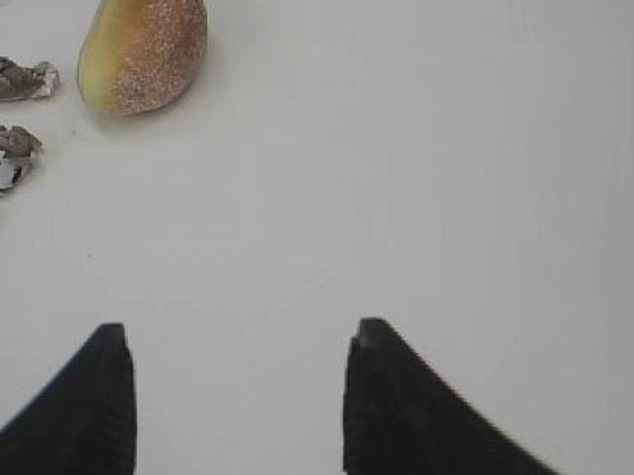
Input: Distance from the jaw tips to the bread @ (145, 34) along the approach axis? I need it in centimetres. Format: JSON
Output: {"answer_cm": 30.3}
